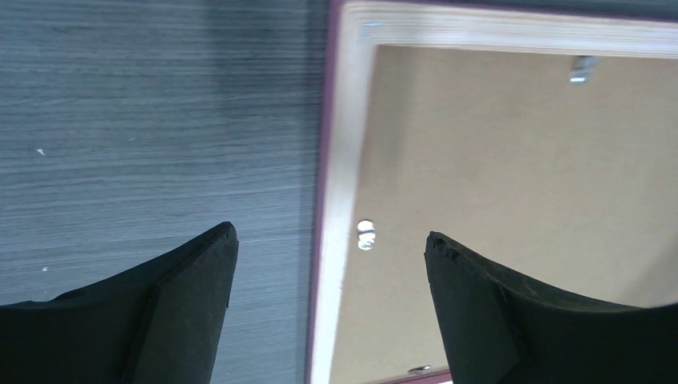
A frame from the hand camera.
Question: Let me know the depth of the surface at 472,176.
Answer: 20.7 cm.

Question: how far is it the surface at 394,19 to the surface at 22,17
Answer: 13.5 cm.

Question: Please tell me the depth of the surface at 352,118 as seen from the camera.
Answer: 16.9 cm.

Question: How much larger is the depth of the surface at 423,324 than that of the surface at 117,68?
Answer: 16.4 cm.

